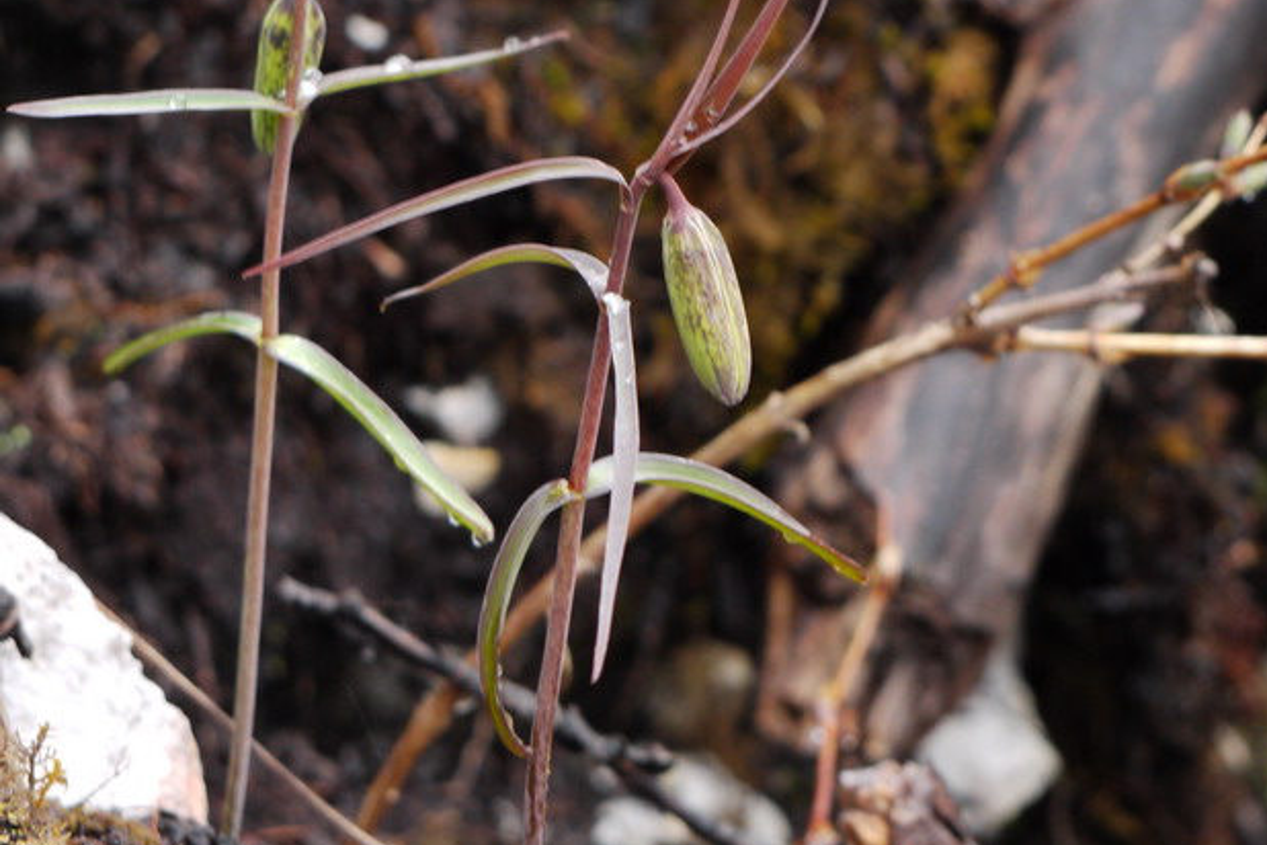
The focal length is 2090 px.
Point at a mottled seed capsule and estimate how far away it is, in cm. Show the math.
Position in the image: (706, 300)
Endpoints: (671, 181), (734, 403)
Span in pixels = sqrt((734 - 671)**2 + (403 - 181)**2) = 231 px
Actual span ~ 2.5 cm
Depth = focal length * actual span / span in pixels = 2090 * 2.5 / 231 = 22.6 cm
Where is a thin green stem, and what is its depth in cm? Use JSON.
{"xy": [263, 423], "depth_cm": 26.1}
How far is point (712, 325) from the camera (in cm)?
22.7
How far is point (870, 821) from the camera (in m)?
0.289
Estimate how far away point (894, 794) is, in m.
0.290
